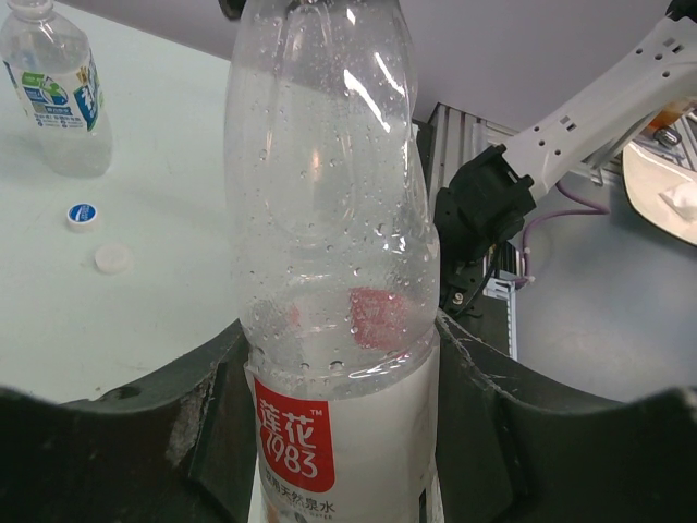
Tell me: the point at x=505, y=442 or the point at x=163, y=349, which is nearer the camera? point at x=505, y=442
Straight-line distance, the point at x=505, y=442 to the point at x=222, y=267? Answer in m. 0.438
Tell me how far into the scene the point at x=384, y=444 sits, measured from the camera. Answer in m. 0.100
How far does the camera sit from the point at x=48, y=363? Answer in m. 0.379
